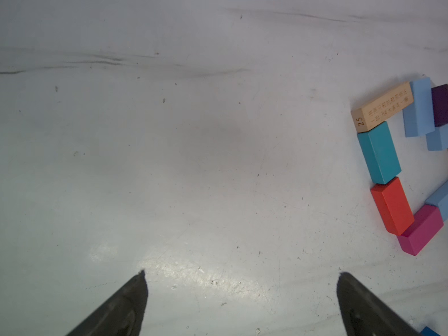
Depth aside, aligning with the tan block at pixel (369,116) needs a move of 144 millimeters right and 45 millimeters up.
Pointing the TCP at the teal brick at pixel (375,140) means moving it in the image up.
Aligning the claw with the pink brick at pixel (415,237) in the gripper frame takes 221 millimeters right and 85 millimeters down.
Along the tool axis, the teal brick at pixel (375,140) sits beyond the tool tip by 136 millimeters.
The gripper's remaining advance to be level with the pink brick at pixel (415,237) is 111 millimeters.
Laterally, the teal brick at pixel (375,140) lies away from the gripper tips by 152 millimeters right.
